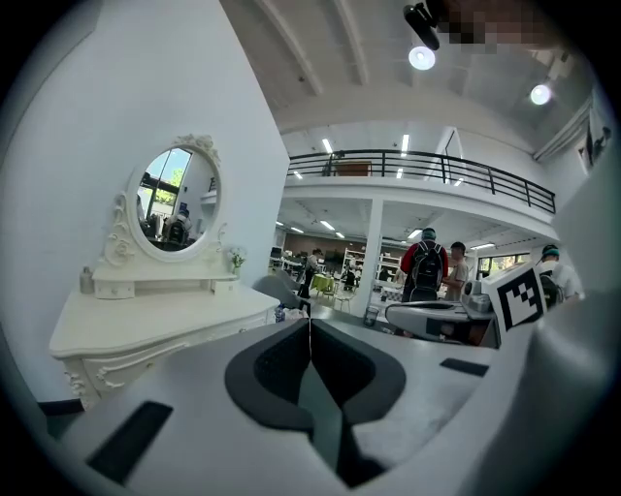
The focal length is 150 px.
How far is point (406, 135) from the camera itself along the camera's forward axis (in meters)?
3.35

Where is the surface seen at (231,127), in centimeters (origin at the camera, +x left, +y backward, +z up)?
(52.3, -74.0, 80.1)

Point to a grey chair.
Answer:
(277, 290)

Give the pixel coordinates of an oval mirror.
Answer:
(173,199)

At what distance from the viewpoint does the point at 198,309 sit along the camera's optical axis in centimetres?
52.7

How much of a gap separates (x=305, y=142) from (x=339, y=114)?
1.74 m

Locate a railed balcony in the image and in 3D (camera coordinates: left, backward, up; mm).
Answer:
(427, 170), at (-2737, -2657, 1826)

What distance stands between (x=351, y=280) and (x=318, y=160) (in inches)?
149.69

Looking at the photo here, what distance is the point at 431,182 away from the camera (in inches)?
86.43

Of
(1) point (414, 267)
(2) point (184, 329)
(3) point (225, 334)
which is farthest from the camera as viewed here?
(1) point (414, 267)

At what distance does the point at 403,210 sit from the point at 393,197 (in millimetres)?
583

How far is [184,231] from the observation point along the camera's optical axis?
662mm

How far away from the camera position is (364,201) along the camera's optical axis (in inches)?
119.08

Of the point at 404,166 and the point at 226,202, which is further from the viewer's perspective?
the point at 404,166

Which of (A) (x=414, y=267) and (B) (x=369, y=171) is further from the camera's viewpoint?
(B) (x=369, y=171)

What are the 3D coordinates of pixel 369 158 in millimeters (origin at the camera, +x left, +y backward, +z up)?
(-1405, -3053, 2143)

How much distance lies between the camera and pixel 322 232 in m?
5.47

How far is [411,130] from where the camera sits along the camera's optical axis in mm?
3130

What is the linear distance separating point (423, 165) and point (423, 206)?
4.179 ft

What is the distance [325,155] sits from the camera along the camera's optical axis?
11.657ft

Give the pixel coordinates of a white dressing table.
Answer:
[147,325]

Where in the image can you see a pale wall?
(88, 127)
